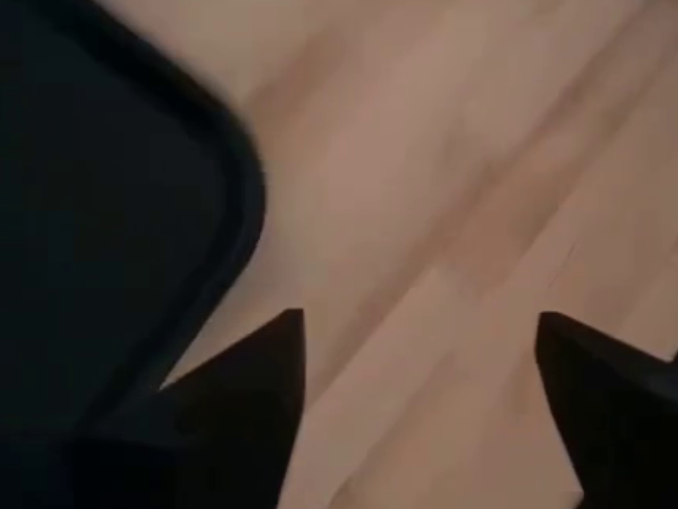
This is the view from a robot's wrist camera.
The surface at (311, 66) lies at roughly 28.1 cm from the camera.
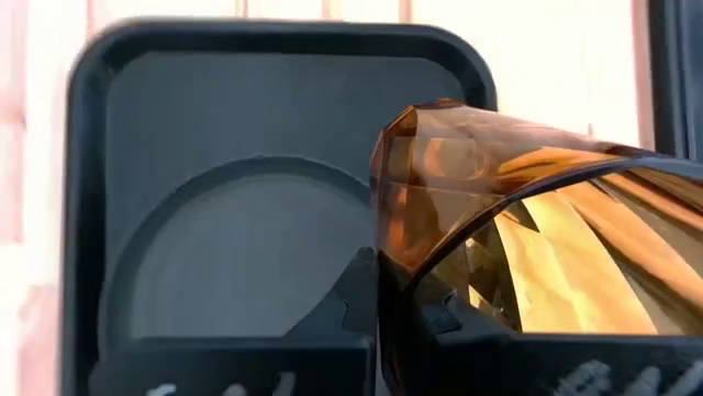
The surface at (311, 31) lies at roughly 30.3 cm from the camera.
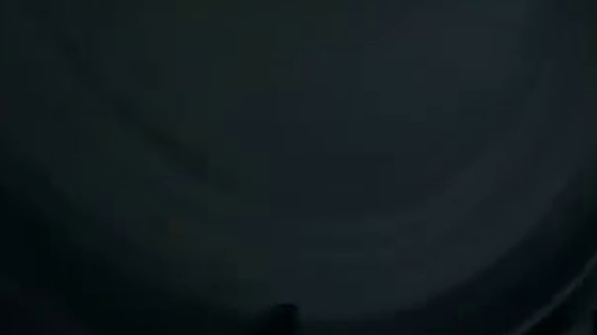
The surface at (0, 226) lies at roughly 11.6 cm from the camera.
